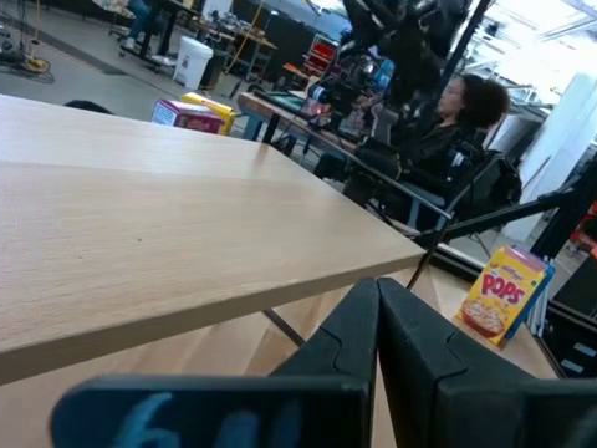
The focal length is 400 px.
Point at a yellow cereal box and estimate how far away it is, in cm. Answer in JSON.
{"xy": [513, 279], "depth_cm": 59.2}
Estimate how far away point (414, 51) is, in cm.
59.9
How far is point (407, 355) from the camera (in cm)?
7.3
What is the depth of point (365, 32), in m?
0.586
